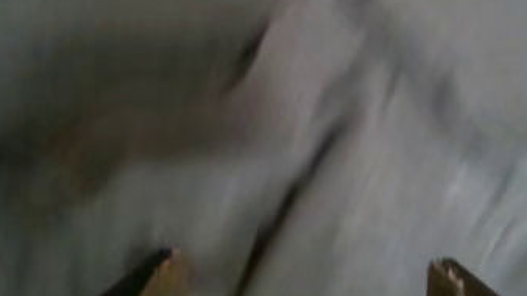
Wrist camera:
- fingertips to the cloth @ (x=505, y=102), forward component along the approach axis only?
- 3.1 inches.
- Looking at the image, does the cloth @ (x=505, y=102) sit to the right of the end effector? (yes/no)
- Yes.
